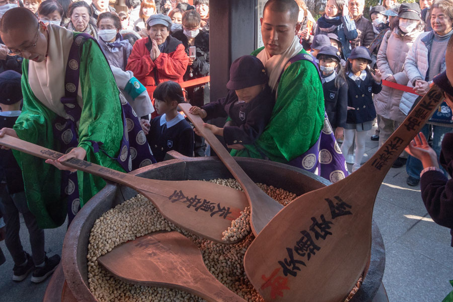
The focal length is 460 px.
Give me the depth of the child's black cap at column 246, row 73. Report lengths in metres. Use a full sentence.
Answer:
As far as I can tell, the child's black cap at column 246, row 73 is 2.04 m from the camera.
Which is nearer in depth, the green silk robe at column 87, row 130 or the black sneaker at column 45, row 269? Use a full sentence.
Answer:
In the depth comparison of the green silk robe at column 87, row 130 and the black sneaker at column 45, row 269, the closer one is the green silk robe.
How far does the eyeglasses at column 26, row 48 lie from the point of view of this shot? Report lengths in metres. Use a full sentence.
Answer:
From the lens, the eyeglasses at column 26, row 48 are about 2.03 m away.
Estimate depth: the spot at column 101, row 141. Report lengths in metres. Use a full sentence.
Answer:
The estimated depth of the spot at column 101, row 141 from the camera is 2.09 m.
